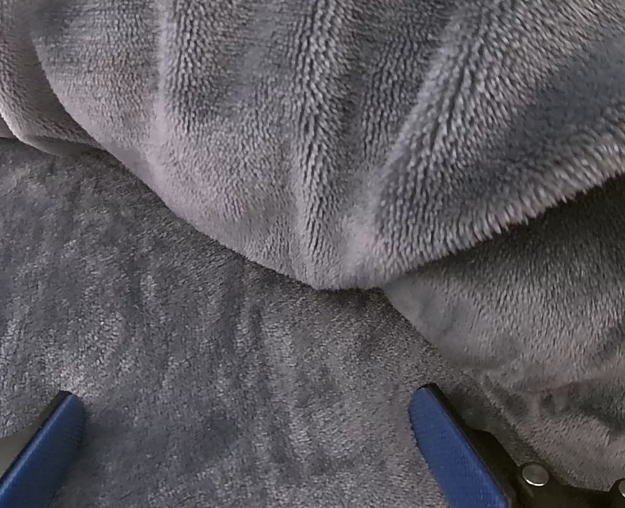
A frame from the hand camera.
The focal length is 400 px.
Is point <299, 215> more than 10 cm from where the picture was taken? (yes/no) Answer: yes
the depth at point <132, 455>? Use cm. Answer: 15.3 cm
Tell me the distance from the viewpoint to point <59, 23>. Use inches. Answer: 5.0 in
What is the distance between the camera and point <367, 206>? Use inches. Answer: 5.6 in
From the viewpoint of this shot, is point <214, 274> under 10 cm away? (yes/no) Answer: no
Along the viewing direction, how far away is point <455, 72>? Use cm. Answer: 9.6 cm
